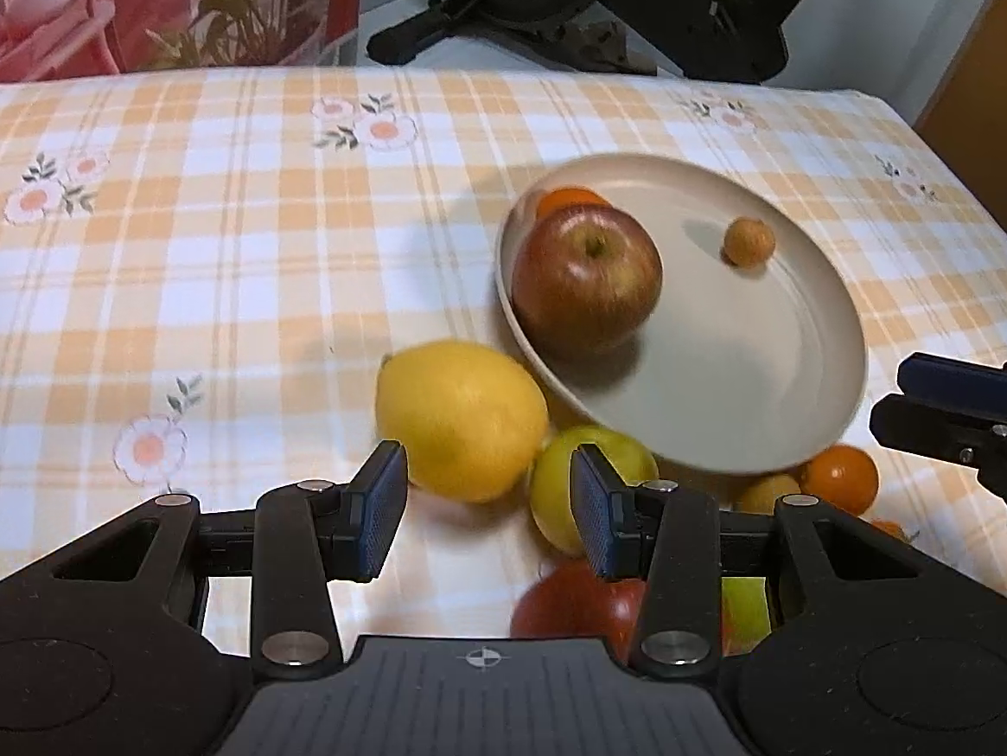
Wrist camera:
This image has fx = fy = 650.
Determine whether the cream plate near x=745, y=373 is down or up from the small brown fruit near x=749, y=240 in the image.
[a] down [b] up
a
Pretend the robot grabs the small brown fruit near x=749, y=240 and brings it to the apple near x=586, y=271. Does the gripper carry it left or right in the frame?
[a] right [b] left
b
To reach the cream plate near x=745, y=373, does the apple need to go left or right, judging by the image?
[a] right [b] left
a
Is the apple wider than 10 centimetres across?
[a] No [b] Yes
a
